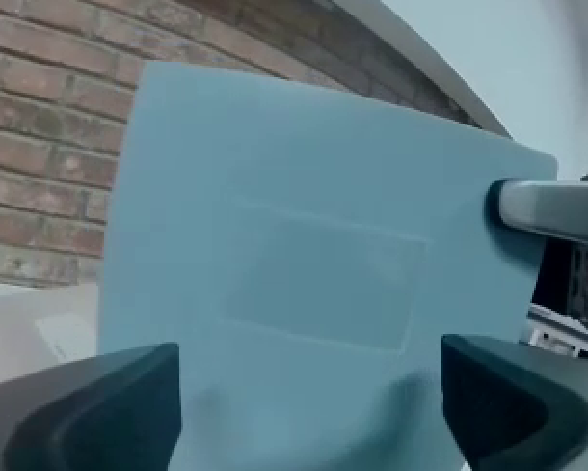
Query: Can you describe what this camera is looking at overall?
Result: A smooth, flat-faced object with a faint rectangular outline fills most of the view, with dark gripper fingers at the bottom corners. Behind it are a brick wall and a pale curved surface. A rounded grey piece reaches in from the right.
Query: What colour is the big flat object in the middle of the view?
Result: Light blue, slightly teal
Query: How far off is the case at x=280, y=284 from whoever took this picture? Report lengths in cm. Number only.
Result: 13.6
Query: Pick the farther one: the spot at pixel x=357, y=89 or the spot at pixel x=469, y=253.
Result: spot at pixel x=357, y=89
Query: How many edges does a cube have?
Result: Twelve
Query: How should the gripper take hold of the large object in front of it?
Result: Grip opposite sides gently and evenly
